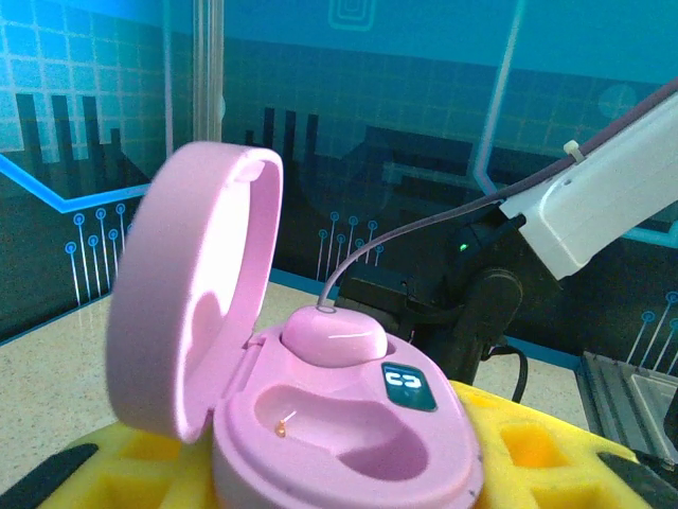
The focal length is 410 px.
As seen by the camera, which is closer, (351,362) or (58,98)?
(351,362)

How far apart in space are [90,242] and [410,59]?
56.2 centimetres

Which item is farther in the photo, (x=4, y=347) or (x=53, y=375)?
(x=4, y=347)

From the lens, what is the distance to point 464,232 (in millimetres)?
320

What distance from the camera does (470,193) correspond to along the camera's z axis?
0.65 meters

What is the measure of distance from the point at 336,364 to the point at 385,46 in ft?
2.12

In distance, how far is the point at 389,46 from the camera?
24.82 inches

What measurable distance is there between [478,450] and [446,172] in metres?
0.63

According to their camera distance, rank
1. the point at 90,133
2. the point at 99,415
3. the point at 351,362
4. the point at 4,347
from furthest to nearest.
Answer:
the point at 90,133
the point at 4,347
the point at 99,415
the point at 351,362

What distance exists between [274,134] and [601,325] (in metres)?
0.63

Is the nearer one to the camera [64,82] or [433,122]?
[64,82]

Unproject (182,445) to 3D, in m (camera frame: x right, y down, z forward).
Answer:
(-0.027, 0.033, 0.070)

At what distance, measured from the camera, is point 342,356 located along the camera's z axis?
0.299ft

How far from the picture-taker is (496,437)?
0.07 meters

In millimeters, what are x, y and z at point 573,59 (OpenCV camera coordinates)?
(318, -262, 552)

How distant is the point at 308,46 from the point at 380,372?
2.278 ft

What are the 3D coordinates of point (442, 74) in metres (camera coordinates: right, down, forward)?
(0.155, -0.269, 0.616)

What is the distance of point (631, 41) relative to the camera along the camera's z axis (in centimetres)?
52.6

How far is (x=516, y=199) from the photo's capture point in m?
0.30

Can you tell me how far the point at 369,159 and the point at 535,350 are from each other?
16.40 inches

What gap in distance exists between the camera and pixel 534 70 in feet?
1.88

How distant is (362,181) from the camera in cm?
71.2

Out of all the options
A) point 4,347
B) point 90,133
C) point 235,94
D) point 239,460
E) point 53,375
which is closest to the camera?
point 239,460
